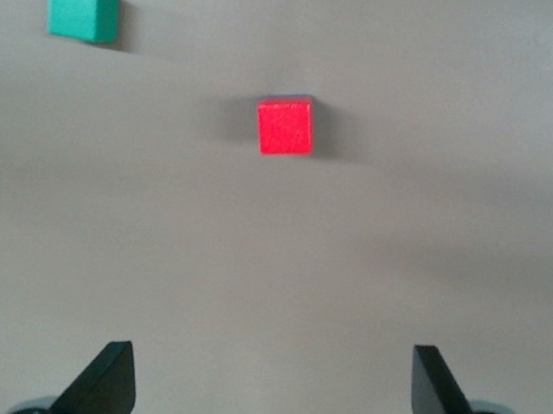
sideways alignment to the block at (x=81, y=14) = 21 centimeters left
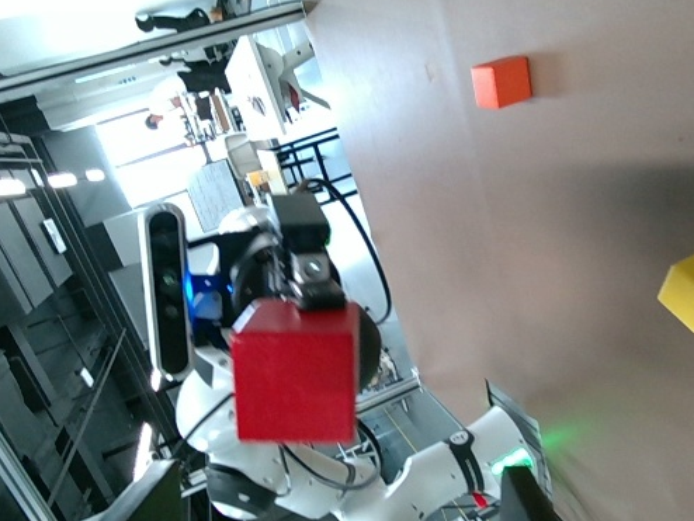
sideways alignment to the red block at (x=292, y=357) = 2 centimeters left
